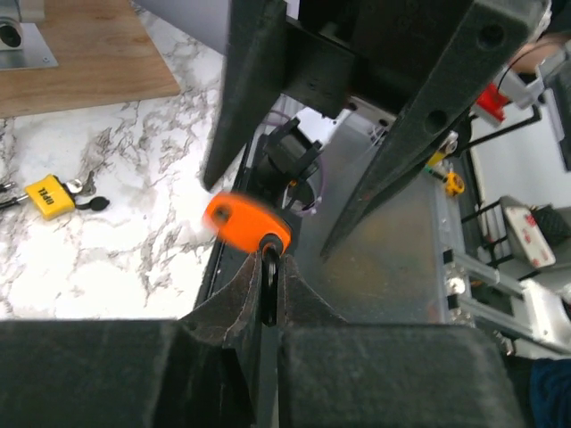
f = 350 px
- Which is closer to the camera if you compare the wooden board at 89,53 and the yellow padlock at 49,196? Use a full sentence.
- The nearer to the camera, of the wooden board at 89,53 and the yellow padlock at 49,196, is the yellow padlock.
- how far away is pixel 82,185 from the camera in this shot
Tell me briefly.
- Looking through the camera, pixel 82,185 is about 46.7 centimetres away.
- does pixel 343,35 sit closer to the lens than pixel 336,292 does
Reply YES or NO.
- YES
